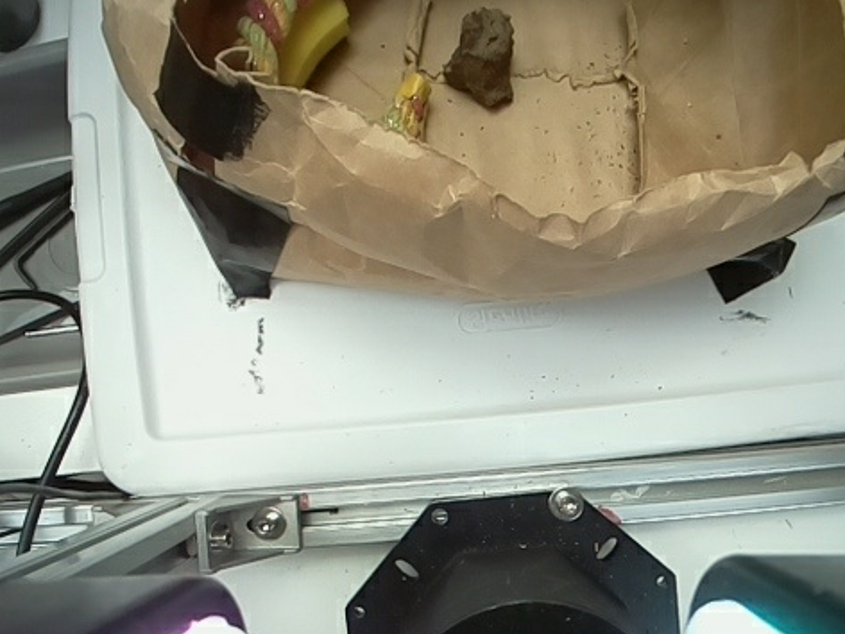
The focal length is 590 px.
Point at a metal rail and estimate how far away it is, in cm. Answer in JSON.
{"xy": [713, 479], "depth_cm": 26.9}
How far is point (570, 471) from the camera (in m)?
0.271
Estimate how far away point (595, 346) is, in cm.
27.3
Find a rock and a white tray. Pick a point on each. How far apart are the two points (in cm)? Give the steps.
Rock: pixel (480, 54), depth ≈ 25.2 cm
White tray: pixel (498, 389), depth ≈ 27.4 cm
Difference across the image ≈ 14.6 cm
Depth difference = 27.4 − 25.2 = 2.2 cm
Distance = √(difference across the image² + depth difference²) = √(14.6² + 2.2²) = 14.8 cm
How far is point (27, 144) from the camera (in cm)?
30.6
